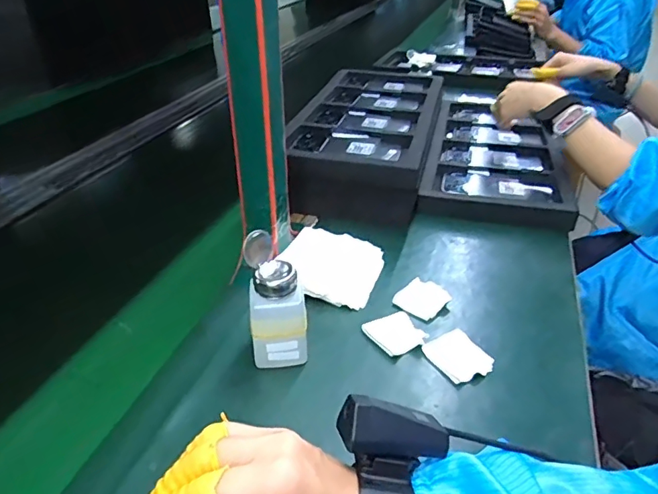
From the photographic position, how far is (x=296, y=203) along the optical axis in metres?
0.759

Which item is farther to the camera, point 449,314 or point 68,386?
point 449,314

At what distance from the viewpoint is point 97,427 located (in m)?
0.416

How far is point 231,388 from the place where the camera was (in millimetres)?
468

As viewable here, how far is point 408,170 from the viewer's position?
0.664 metres

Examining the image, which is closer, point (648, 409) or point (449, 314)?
point (449, 314)

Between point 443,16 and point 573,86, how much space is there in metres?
1.073

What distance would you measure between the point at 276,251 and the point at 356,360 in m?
0.172

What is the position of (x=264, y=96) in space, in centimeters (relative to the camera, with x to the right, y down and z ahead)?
(-6.5, -15.1, 49.4)

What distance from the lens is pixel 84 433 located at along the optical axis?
1.342 feet

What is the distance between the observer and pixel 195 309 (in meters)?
0.561

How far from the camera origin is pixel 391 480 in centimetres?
31.6

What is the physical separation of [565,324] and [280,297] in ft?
1.019

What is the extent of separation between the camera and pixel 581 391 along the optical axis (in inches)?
18.23

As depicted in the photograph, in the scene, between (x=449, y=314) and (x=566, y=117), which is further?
(x=566, y=117)

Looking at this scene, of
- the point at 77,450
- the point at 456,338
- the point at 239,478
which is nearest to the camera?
the point at 239,478

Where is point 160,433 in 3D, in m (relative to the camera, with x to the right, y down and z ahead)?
(-0.146, 0.161, 0.424)

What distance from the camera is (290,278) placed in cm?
45.1

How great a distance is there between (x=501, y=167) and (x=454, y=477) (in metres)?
0.622

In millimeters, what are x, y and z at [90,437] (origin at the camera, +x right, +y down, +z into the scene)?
(-201, 160, 409)

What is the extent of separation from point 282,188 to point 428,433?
33.5 centimetres

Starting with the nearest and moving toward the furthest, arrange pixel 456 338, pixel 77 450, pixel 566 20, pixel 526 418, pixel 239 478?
pixel 239 478 < pixel 77 450 < pixel 526 418 < pixel 456 338 < pixel 566 20

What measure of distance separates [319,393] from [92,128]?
1149 mm
